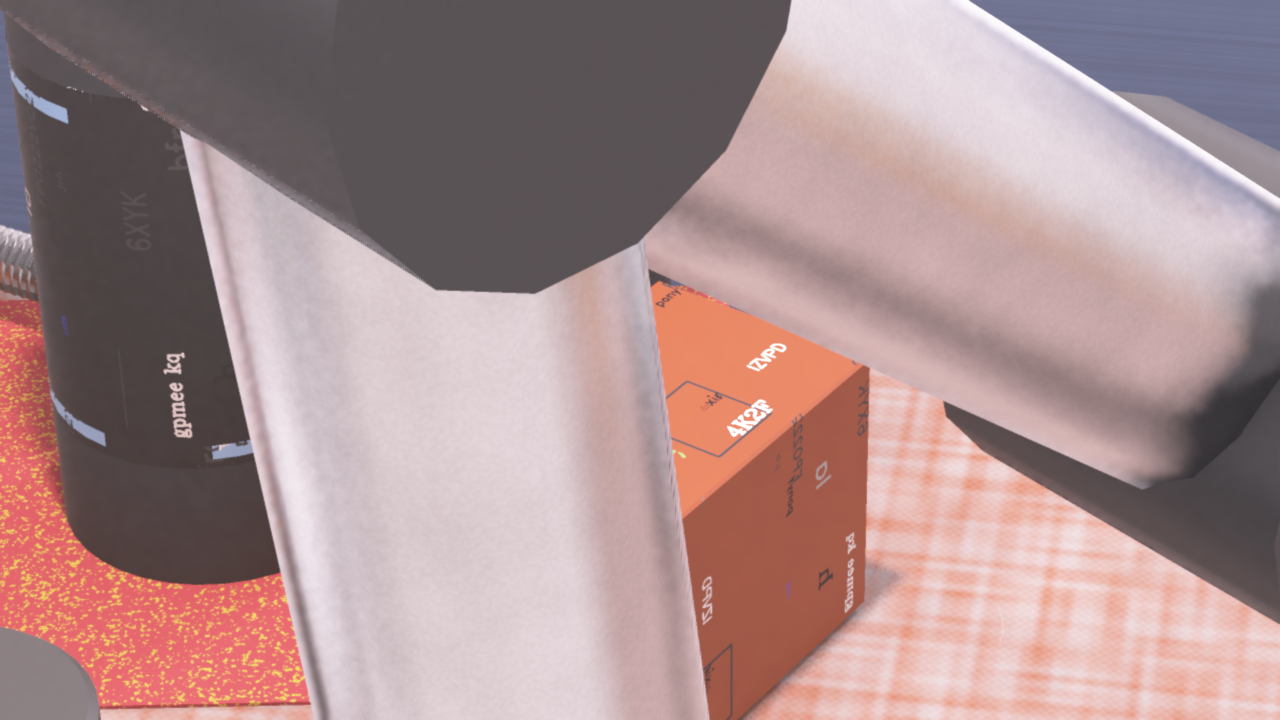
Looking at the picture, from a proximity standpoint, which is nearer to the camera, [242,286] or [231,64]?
[231,64]

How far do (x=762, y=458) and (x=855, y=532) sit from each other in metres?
0.068

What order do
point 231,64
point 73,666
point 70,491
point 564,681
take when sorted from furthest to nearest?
point 70,491
point 73,666
point 564,681
point 231,64

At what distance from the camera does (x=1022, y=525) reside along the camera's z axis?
104.8 centimetres

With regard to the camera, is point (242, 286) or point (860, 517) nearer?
point (242, 286)

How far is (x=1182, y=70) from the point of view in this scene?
4.669 ft

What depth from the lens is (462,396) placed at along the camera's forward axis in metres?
0.508

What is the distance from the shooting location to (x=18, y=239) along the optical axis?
113.0 centimetres

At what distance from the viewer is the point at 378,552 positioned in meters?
0.527

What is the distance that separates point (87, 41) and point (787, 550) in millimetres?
501

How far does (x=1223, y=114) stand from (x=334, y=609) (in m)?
0.938

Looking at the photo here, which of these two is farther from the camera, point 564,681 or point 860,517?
point 860,517

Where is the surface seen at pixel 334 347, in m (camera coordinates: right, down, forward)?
(-0.042, -0.002, 0.504)

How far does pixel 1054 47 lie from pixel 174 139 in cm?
55.7

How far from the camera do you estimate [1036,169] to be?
0.586m

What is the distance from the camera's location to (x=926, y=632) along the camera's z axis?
1.008m

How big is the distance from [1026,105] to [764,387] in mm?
380

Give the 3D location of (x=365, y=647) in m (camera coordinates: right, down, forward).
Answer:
(-0.040, 0.042, 0.542)

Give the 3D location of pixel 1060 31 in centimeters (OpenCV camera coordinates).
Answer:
(16.2, -12.6, 142.4)

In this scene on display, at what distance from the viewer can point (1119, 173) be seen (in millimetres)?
611

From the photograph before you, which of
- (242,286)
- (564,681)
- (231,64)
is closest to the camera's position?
(231,64)

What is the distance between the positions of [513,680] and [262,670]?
1.524ft

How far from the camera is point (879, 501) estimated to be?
105.9 cm
